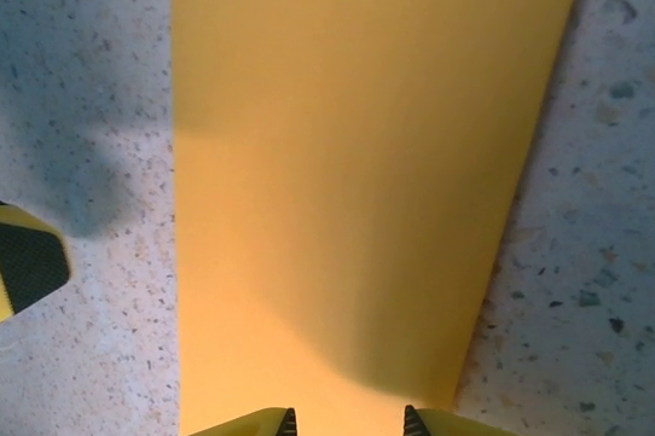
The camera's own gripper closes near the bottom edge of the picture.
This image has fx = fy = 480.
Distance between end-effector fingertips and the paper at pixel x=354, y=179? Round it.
about 5 cm

